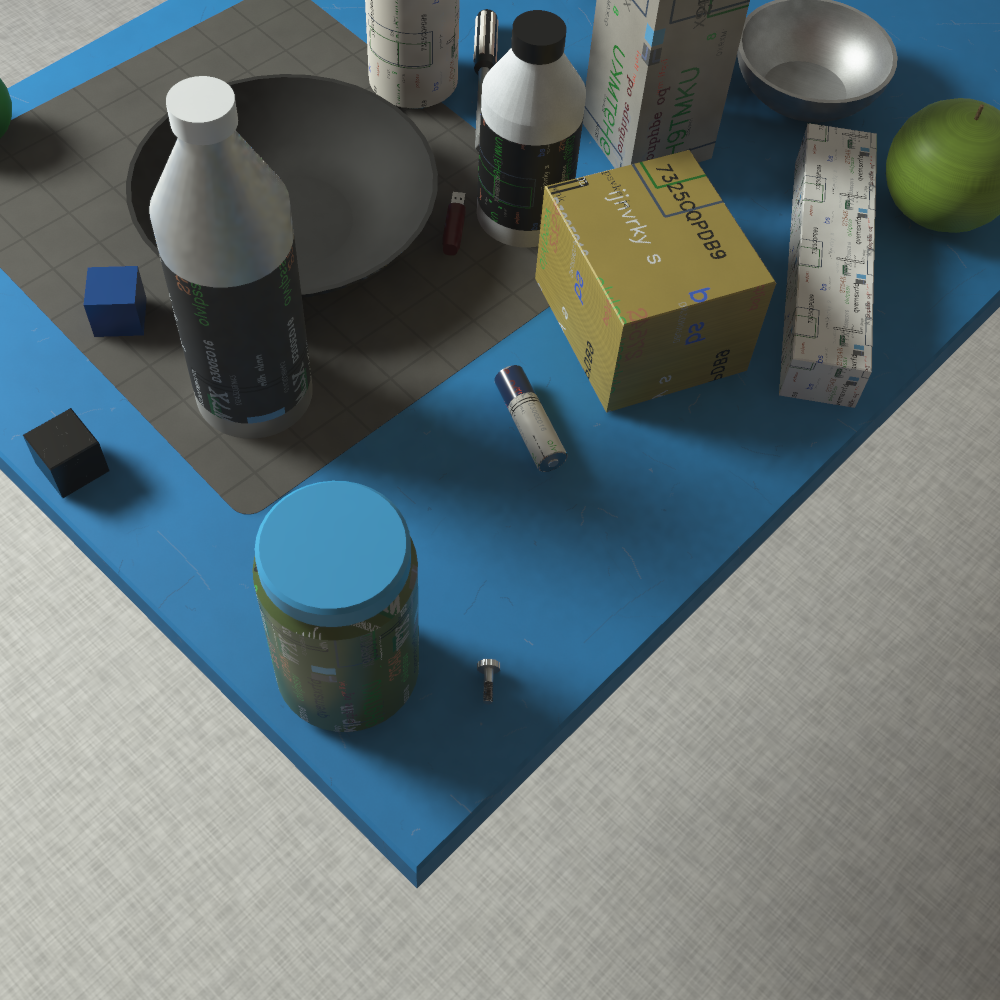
In this photo, of the bowl located at (x=815, y=58) and the bottle located at (x=231, y=268), the more distant one is the bowl.
Measured from the camera, the box located at (x=650, y=279) is twenty-eight inches away.
The vector from the box located at (x=650, y=279) to the bolt located at (x=488, y=673) has a length of nine inches.
Looking at the bolt located at (x=488, y=673) and the spot at pixel (x=137, y=857), what sits nearer the lens is the bolt located at (x=488, y=673).
distance from the bowl located at (x=815, y=58) to the bottle located at (x=231, y=268) is roughly twenty inches
